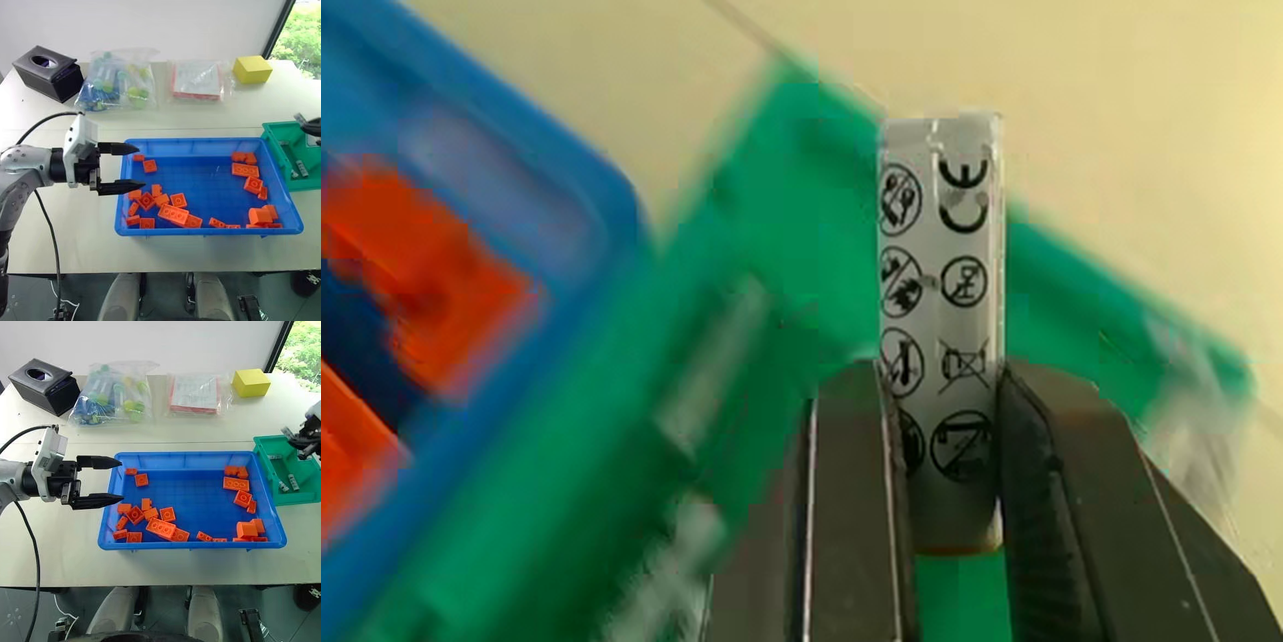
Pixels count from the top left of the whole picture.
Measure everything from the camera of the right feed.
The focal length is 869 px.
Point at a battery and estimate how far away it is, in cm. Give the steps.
Pixel: (939, 325)
Edge pixels: (942, 119), (942, 555)
Size in the image = 555 - 119 = 436 px
Actual size ≈ 4.6 cm
Depth = focal length · actual size / size in the image = 869 · 4.6 / 436 = 9.2 cm
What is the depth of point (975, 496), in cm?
9.1
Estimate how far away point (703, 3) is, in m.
0.255
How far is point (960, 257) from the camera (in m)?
0.090
